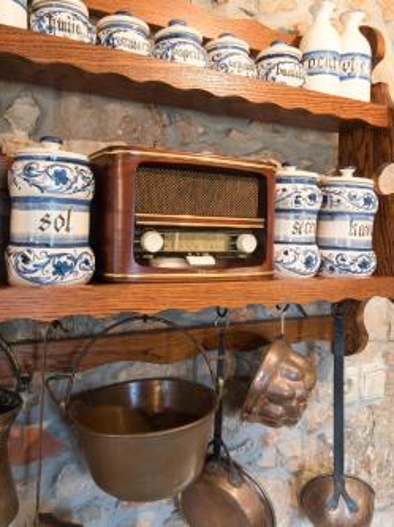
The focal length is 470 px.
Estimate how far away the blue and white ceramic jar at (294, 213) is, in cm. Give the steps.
Edges: (296, 167), (294, 278)
Actual size ≈ 20.0 cm
Size in pixels = √((296 − 294)² + (278 − 167)²) = 111 px
Depth = focal length × actual size / size in pixels = 470 × 20.0 / 111 = 84.7 cm
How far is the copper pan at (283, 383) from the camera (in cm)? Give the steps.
Edges: (288, 342), (256, 422)
Actual size ≈ 16.6 cm
Size in pixels = √((288 − 256)² + (422 − 342)²) = 86 px
Depth = focal length × actual size / size in pixels = 470 × 16.6 / 86 = 90.7 cm
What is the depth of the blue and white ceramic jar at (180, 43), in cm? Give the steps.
Edges: (152, 52), (206, 52)
Actual size ≈ 8.9 cm
Size in pixels = 206 − 152 = 54 px
Depth = focal length × actual size / size in pixels = 470 × 8.9 / 54 = 77.5 cm
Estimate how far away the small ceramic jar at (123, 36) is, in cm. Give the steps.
Edges: (96, 25), (150, 37)
Actual size ≈ 8.7 cm
Size in pixels = √((150 − 96)² + (37 − 25)²) = 55 px
Depth = focal length × actual size / size in pixels = 470 × 8.7 / 55 = 74.3 cm
